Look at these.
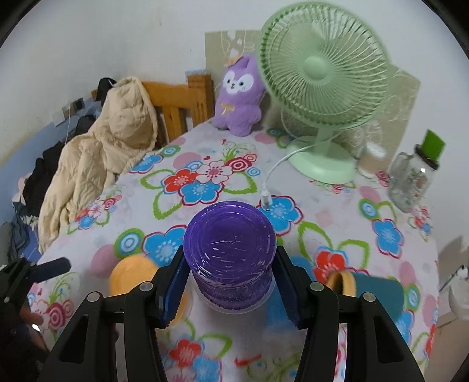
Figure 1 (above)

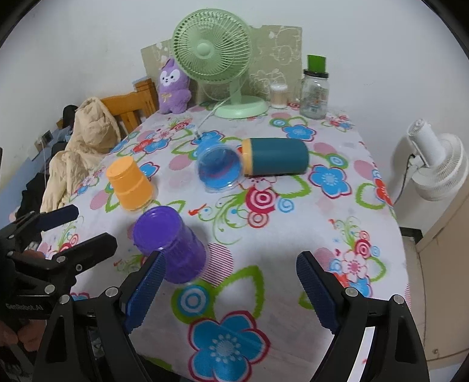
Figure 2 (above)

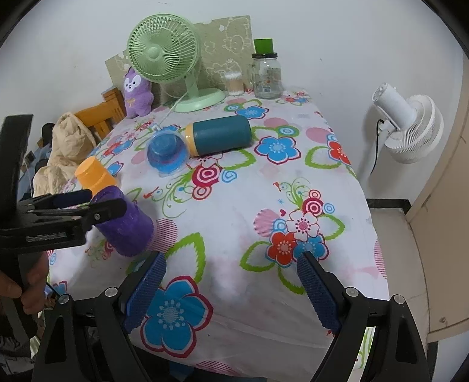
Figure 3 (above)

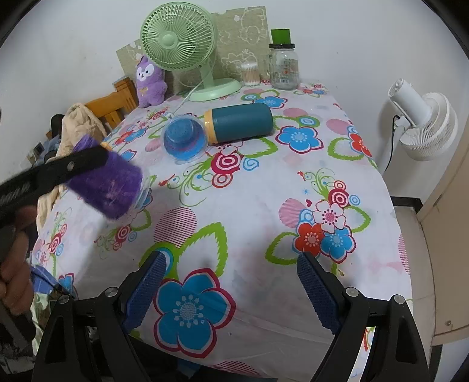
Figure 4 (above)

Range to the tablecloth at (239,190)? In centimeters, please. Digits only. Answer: 23.7
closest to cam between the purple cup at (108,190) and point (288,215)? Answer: purple cup at (108,190)
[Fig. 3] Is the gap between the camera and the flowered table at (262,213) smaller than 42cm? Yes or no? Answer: Yes.
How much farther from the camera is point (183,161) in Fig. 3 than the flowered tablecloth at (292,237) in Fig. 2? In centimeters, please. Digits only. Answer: 8.9
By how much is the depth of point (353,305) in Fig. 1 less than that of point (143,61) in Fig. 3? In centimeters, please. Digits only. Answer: 30.9
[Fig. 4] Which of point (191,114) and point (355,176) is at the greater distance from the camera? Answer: point (191,114)
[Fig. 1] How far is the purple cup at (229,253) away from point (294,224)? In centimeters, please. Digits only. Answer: 20.3
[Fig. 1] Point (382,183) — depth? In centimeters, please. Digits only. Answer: 34.8
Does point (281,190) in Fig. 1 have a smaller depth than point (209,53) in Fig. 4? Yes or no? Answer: Yes.
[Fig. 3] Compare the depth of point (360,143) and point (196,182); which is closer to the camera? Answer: point (196,182)
